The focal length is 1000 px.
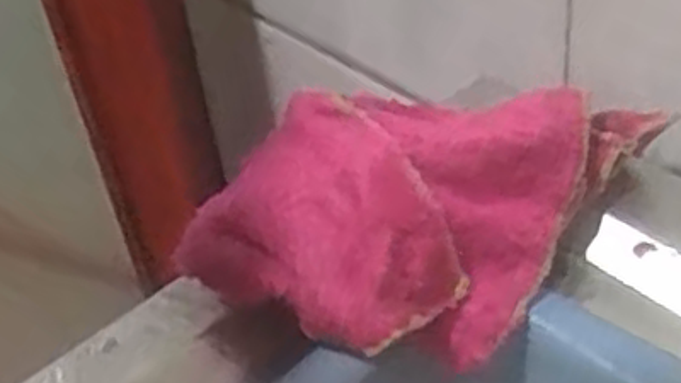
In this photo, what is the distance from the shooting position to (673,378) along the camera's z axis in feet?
0.994

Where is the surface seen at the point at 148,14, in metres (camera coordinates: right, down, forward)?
(-0.094, -0.089, 0.526)

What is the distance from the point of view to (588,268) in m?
0.353

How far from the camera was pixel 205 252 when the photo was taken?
12.69 inches

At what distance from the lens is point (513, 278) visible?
32.1cm

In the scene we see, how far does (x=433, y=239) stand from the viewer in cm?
30.8

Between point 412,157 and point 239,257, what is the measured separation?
0.061 m

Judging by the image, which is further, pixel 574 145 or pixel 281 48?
pixel 281 48

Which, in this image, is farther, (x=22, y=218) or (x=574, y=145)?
(x=22, y=218)

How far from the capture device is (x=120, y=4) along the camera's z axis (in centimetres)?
53.2

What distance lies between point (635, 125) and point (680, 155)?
46 millimetres

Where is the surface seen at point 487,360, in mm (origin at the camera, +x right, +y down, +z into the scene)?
(49, 56, 327)

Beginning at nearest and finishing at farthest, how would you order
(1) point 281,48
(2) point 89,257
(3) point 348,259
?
1. (3) point 348,259
2. (1) point 281,48
3. (2) point 89,257

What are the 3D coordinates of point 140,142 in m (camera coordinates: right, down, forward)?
(-0.113, -0.028, 0.601)

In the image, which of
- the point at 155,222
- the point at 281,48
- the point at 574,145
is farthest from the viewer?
the point at 155,222

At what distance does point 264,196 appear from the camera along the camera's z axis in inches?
12.50

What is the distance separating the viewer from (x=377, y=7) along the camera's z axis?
1.571 ft

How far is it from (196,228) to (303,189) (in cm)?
3.7

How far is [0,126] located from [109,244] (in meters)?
0.102

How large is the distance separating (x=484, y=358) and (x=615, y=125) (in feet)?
0.334

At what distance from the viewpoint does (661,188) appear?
373 mm

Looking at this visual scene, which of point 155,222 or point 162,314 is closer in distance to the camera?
point 162,314

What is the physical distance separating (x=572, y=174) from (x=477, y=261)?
51 mm
